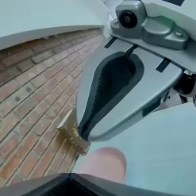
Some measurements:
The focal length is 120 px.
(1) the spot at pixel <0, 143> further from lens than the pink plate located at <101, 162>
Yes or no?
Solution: no
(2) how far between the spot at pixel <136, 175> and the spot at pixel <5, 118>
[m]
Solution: 0.567
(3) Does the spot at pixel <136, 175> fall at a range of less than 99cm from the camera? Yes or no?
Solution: yes
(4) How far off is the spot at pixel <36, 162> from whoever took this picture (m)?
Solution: 0.427
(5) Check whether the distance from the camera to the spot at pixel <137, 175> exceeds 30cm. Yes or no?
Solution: yes
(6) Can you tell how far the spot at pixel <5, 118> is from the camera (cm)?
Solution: 38.8
